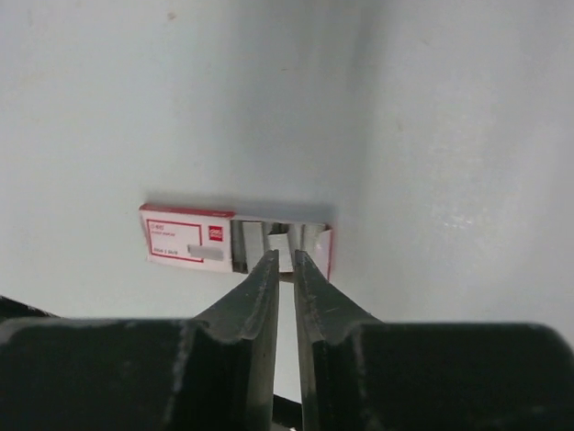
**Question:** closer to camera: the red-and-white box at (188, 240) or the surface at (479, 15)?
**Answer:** the surface at (479, 15)

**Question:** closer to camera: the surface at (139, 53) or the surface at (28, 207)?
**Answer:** the surface at (139, 53)

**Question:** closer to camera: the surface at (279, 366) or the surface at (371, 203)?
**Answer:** the surface at (371, 203)

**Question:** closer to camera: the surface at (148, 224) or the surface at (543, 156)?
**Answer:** the surface at (543, 156)

